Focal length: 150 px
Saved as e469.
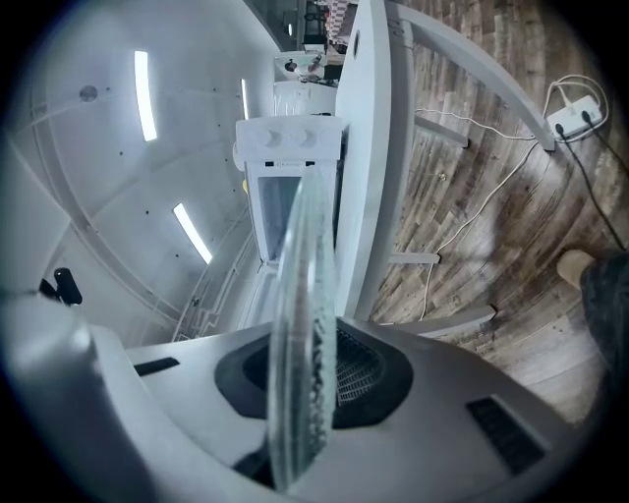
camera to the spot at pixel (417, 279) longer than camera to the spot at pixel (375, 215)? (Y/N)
Y
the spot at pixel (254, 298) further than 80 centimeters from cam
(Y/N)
N
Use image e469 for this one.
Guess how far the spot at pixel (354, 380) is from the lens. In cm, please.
about 6.8 centimeters
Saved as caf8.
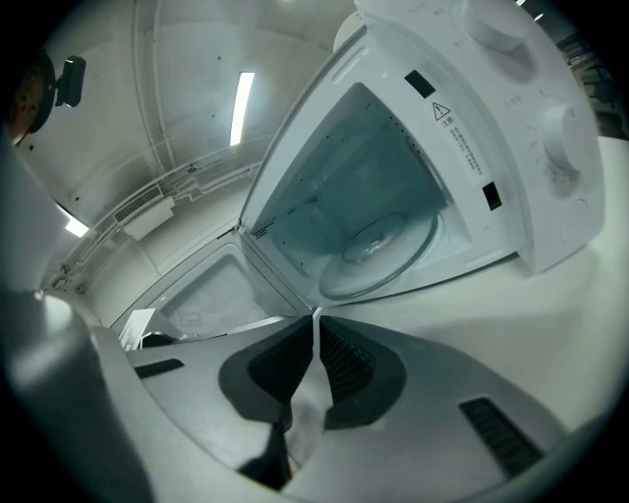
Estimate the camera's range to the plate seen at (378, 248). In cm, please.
about 26.5 centimeters
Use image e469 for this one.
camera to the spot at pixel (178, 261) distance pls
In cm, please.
about 226.3 centimeters
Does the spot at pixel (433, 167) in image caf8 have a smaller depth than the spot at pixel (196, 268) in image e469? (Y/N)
Y
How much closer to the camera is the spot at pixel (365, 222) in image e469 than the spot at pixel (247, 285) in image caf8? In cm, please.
5.3 centimeters
